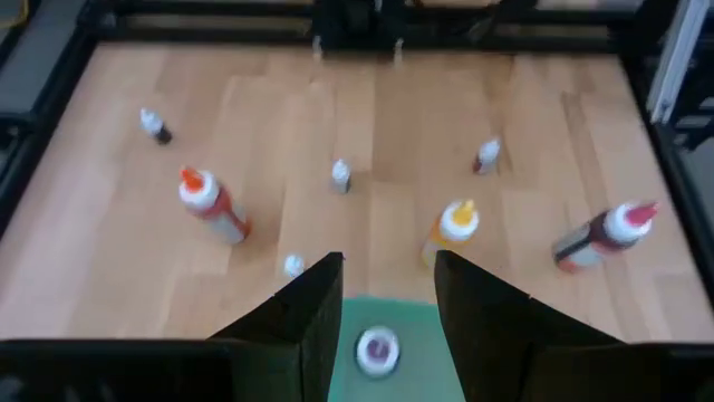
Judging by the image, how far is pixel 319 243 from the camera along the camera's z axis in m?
0.376

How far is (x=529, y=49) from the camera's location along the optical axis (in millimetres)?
497

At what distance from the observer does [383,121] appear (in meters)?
0.448

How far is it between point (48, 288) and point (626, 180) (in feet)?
2.061

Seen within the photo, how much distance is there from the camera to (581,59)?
49.8 cm

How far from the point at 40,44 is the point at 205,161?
32.2 centimetres

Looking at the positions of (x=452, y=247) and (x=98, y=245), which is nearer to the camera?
(x=452, y=247)

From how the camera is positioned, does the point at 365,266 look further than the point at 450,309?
Yes

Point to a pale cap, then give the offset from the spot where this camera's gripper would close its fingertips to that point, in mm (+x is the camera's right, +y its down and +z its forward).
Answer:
[377, 351], offset (5, 105, 195)

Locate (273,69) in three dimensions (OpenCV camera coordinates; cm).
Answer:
(-11.7, -18.4, 48.9)

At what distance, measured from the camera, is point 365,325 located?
0.340 metres

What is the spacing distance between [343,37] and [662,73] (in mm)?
400

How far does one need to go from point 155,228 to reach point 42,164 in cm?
17.4

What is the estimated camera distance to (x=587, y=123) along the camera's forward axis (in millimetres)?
449

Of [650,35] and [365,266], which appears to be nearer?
[365,266]

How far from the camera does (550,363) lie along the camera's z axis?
0.175ft

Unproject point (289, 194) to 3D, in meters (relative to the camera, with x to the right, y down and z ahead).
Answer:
(-0.079, -0.011, 0.403)

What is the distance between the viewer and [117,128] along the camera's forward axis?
1.455ft
